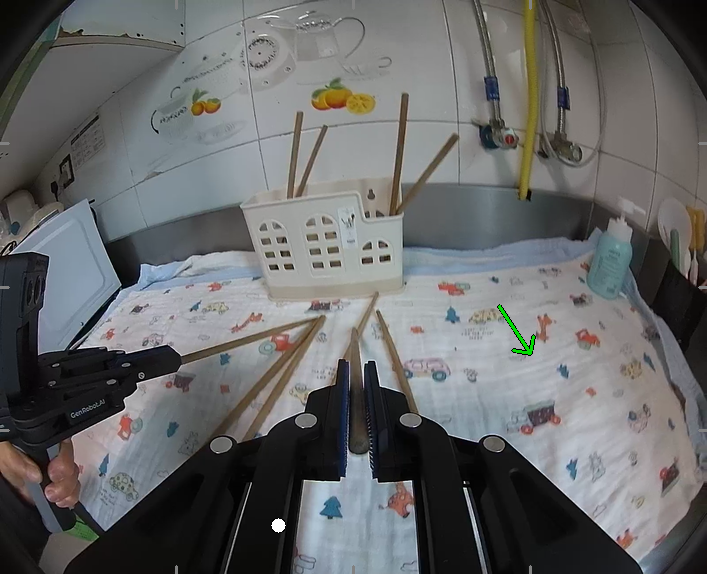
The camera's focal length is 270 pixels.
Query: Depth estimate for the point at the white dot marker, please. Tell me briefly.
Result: Somewhere near 0.041 m.
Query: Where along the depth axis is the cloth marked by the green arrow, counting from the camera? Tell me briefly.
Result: The depth is 0.244 m.
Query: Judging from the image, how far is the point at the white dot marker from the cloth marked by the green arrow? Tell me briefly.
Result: approx 0.290 m
